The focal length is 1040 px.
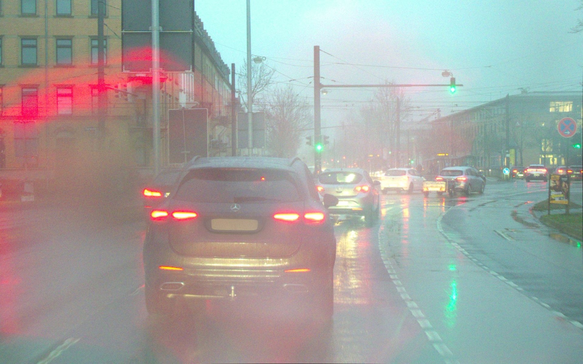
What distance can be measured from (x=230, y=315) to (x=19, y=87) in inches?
2552

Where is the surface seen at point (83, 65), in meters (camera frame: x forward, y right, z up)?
(71.71, -14.20, 7.71)

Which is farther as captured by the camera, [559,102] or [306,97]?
[559,102]

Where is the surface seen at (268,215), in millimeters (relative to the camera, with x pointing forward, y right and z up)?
(9300, -186, -332)

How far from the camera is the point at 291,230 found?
934 centimetres

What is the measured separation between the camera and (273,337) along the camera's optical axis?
9.21 metres

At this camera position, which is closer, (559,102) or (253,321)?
(253,321)

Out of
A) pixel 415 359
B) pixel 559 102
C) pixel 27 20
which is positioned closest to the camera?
pixel 415 359

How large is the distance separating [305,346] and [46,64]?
6511 centimetres

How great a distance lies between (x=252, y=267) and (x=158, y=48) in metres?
26.5

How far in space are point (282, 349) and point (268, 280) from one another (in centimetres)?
61

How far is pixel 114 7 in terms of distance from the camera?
236 ft

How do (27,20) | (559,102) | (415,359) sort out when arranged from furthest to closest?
(27,20)
(559,102)
(415,359)

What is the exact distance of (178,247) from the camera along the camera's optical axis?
9.30 meters

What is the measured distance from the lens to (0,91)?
233 ft

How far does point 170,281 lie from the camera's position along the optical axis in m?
9.26

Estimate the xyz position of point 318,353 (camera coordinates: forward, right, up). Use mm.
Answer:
(9170, 251, -1534)

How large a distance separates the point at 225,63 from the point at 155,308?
2252 millimetres

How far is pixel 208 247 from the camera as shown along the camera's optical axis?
928cm

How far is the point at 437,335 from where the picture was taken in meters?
9.74

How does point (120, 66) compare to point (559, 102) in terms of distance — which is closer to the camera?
point (559, 102)

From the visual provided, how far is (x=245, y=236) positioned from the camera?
9.26 meters

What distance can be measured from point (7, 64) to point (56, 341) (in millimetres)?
64938
